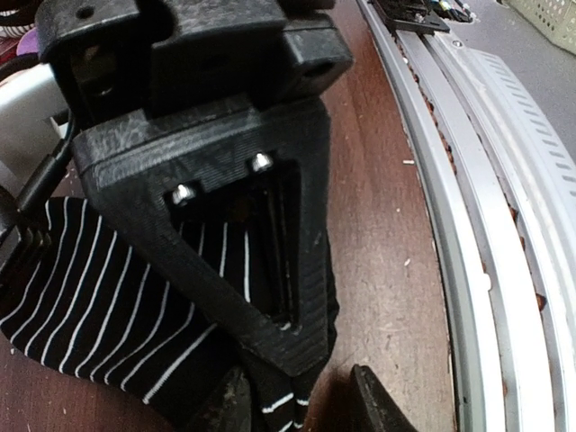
Estimate the camera's range to pixel x=413, y=396. Roughly is fine. Use a full sentence.
Answer: From the lens, pixel x=413, y=396 is about 9 centimetres away.
Estimate the camera's range to pixel x=221, y=78. Roughly is fine. Use a full sentence.
Answer: From the lens, pixel x=221, y=78 is about 6 centimetres away.
Estimate the camera's range to pixel x=530, y=387. Roughly is fine. Use a full sentence.
Answer: From the lens, pixel x=530, y=387 is about 9 centimetres away.
Estimate the camera's range to pixel x=305, y=219. Roughly is fine. Use a full sentence.
Answer: From the lens, pixel x=305, y=219 is about 8 centimetres away.
Estimate the camera's range to pixel x=213, y=310. Roughly is fine. Use a full sentence.
Answer: From the lens, pixel x=213, y=310 is about 7 centimetres away.
